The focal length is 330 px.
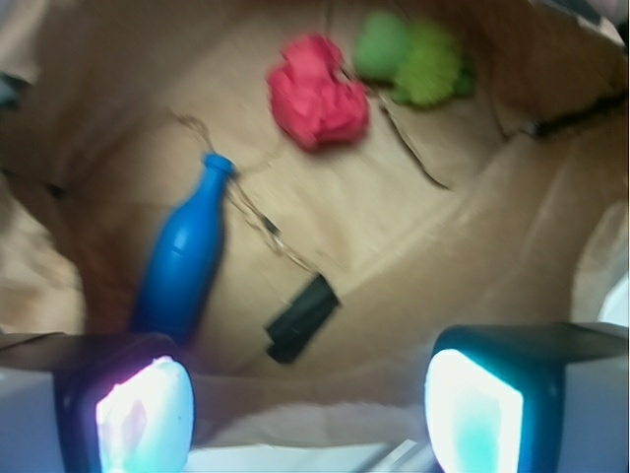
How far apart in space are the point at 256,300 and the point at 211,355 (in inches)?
1.75

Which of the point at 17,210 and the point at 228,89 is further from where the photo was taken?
the point at 228,89

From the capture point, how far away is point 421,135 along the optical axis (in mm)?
196

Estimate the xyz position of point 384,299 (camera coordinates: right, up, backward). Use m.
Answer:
(0.050, -0.034, -0.189)

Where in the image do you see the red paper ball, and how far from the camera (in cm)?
(318, 91), 16.0 cm

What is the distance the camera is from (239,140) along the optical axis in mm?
201

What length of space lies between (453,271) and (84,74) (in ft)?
0.729

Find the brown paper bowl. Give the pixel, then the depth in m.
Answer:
[463, 256], 0.176 m

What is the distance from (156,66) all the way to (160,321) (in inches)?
5.87

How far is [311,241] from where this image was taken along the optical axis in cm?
20.0

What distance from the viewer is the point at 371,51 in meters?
0.175

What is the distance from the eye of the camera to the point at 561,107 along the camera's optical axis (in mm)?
144

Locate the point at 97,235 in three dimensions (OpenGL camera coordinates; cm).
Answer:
(-12.6, 0.4, -19.7)

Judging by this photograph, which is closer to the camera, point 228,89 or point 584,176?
point 584,176

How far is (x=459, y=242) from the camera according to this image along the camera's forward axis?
18.5 cm

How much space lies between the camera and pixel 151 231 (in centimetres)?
19.9

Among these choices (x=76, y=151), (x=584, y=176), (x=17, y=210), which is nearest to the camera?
(x=17, y=210)

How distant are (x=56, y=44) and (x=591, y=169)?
0.228 m

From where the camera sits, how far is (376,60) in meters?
0.176
